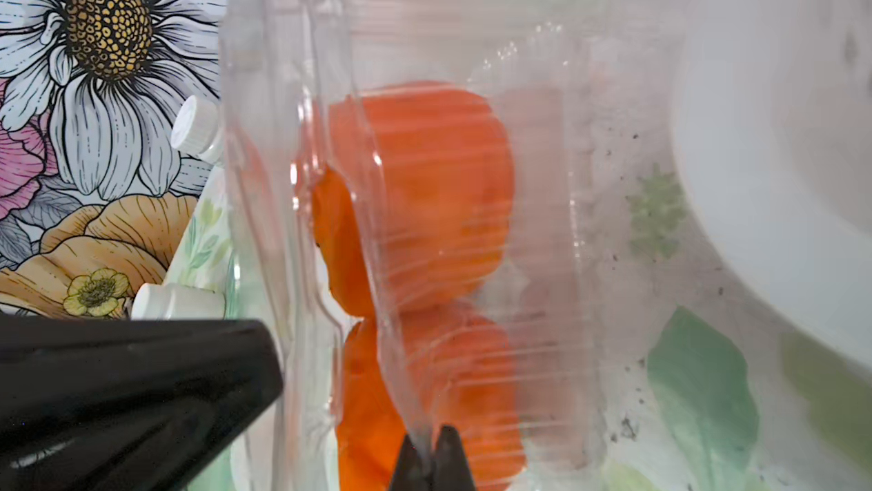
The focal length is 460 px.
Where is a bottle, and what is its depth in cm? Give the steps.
Pixel: (197, 129)
Edge pixels: (192, 155), (211, 99)
Apparent size = sqrt((211 - 192)**2 + (155 - 99)**2) = 59 px
Actual size ~ 4.1 cm
Distance from the camera = focal length * actual size / apparent size = 460 * 4.1 / 59 = 32.0 cm
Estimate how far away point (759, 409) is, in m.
0.140
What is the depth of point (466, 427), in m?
0.159
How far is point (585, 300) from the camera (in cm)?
18.5
